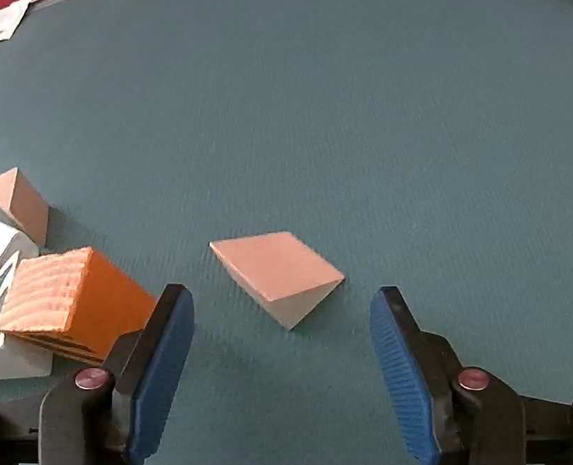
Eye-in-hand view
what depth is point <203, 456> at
roughly 12.2 cm
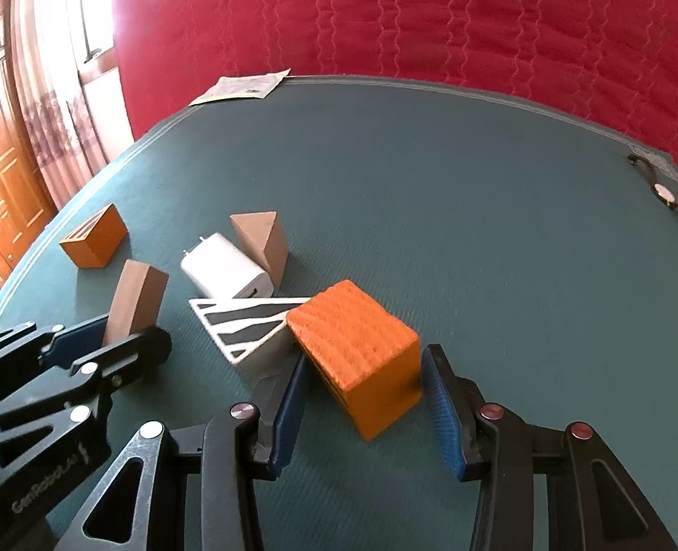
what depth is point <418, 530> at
roughly 8.4 cm
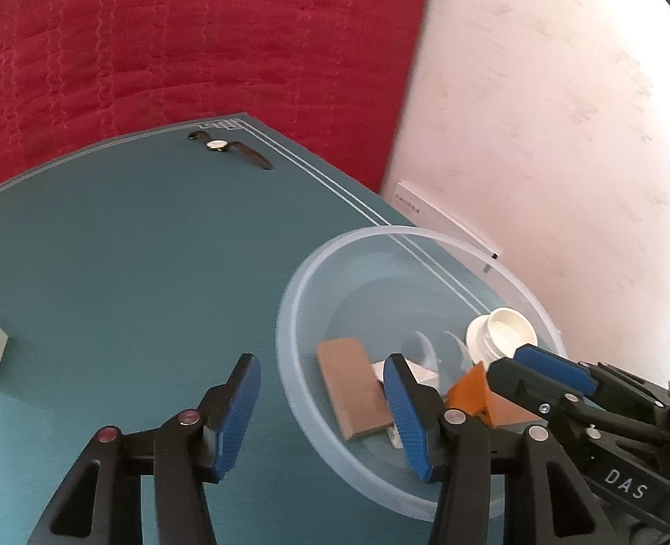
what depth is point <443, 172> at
roughly 80.6 cm
